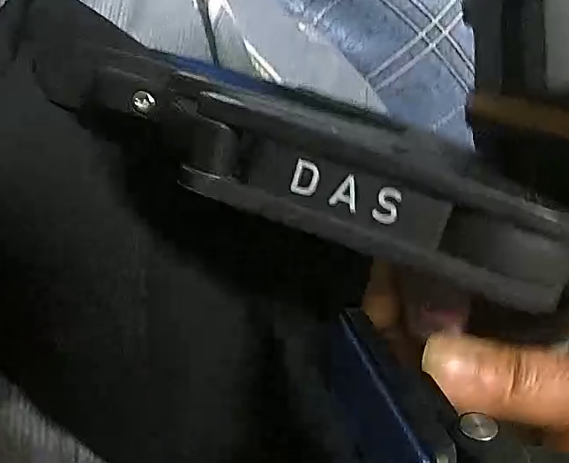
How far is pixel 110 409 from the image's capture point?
122 millimetres

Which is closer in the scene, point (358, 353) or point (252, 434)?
point (358, 353)

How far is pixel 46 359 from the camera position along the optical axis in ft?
0.370

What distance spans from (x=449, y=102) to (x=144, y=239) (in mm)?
408

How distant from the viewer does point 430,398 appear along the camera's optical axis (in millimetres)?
96

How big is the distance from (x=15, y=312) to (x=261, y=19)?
0.277 metres

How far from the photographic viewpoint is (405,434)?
0.088 m

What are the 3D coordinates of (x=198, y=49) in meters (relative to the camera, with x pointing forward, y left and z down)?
(0.243, 0.038, -0.085)

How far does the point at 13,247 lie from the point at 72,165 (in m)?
0.025

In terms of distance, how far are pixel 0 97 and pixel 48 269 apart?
44 mm

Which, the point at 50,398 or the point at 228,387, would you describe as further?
the point at 228,387

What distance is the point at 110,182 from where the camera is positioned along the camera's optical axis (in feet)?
0.417

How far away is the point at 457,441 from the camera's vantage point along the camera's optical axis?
8.3 centimetres

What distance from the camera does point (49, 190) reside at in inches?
4.52

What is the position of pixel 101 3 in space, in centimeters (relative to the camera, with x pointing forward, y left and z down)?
(19.6, 7.1, -9.2)

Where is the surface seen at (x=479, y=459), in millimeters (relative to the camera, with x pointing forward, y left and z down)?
(77, -32, 35)

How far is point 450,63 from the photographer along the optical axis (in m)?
0.445

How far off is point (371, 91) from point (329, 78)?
0.076m

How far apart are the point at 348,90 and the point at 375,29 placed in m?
0.066

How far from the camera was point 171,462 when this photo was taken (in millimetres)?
130

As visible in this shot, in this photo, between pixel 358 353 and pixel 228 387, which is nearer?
pixel 358 353
